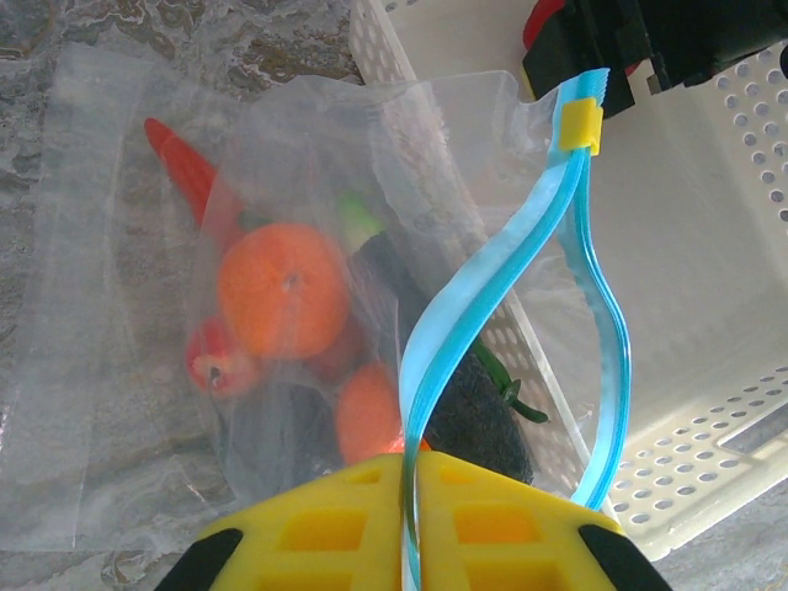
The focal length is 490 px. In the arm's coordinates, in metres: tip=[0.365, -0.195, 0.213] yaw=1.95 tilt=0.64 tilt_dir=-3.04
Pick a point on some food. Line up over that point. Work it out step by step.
Food: at (219, 366)
Going straight down, the gripper lands at: (347, 416)
Gap right in the picture ≈ -0.064 m
Gap up in the picture ≈ 0.025 m
Picture right, in the arm's axes = (cos(yaw), sin(yaw)) = (cos(1.95), sin(1.95)) = (-0.370, 0.929)
Picture up, in the arm's axes = (-sin(yaw), cos(yaw)) = (-0.929, -0.370)
Move = gap right * picture right + gap up * picture up = -0.064 * (-0.370, 0.929) + 0.025 * (-0.929, -0.370) = (0.000, -0.069) m
New position = tip + move = (0.365, -0.195) + (0.000, -0.069) = (0.365, -0.264) m
Length of the move = sqrt(0.000^2 + (-0.069)^2) = 0.069 m
Lined up before moving (within 0.02 m)? 0.069 >= 0.02, so no
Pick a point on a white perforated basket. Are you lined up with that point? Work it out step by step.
White perforated basket: at (691, 227)
Going straight down, the gripper lands at: (347, 416)
Gap right in the picture ≈ 0.245 m
Gap up in the picture ≈ 0.124 m
Picture right, in the arm's axes = (cos(yaw), sin(yaw)) = (cos(1.95), sin(1.95)) = (-0.370, 0.929)
Picture up, in the arm's axes = (-sin(yaw), cos(yaw)) = (-0.929, -0.370)
Move = gap right * picture right + gap up * picture up = 0.245 * (-0.370, 0.929) + 0.124 * (-0.929, -0.370) = (-0.206, 0.182) m
New position = tip + move = (0.365, -0.195) + (-0.206, 0.182) = (0.159, -0.013) m
Length of the move = sqrt((-0.206)^2 + 0.182^2) = 0.275 m
Lined up (within 0.02 m)? 0.275 >= 0.02, so no
